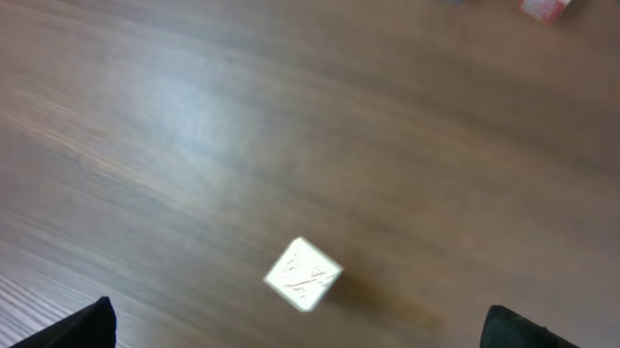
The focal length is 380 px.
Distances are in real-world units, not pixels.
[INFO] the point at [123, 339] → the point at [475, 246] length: 11.3 inches
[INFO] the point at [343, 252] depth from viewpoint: 11.6 inches
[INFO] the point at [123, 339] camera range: 11.8 inches
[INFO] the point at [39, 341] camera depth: 2.7 inches
